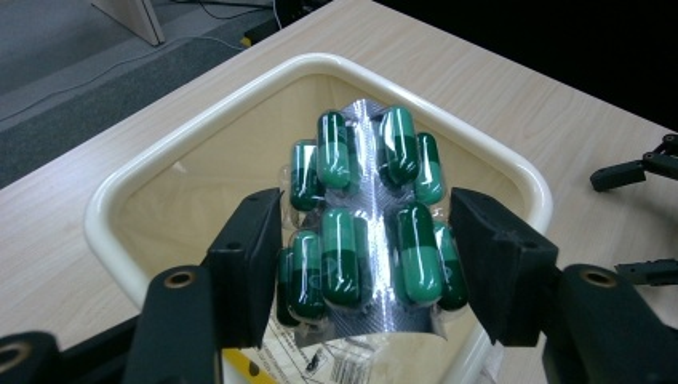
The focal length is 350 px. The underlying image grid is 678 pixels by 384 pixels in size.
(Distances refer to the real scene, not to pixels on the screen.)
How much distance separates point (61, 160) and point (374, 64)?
1.187 ft

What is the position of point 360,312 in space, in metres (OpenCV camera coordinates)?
(0.005, 0.027, 0.077)

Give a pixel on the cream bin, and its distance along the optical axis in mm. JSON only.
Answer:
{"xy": [128, 184], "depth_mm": 146}

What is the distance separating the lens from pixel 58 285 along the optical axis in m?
0.269

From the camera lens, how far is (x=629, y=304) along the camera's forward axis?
0.192ft

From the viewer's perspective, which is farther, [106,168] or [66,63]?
[66,63]

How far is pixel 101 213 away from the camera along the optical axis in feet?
0.439

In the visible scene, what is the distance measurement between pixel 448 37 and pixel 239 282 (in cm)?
50.6

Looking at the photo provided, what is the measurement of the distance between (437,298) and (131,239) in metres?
0.134

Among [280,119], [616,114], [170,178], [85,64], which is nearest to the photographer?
[170,178]

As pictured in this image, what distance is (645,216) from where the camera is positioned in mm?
333

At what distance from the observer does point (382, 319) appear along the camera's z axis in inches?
2.98

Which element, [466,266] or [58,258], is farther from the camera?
[58,258]

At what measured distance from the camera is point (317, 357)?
0.241 meters

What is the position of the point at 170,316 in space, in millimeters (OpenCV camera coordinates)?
(-28, 21, 58)

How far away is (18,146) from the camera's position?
115.7 centimetres

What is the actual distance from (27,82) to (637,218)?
185.9 cm

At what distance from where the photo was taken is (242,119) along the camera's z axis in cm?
18.6
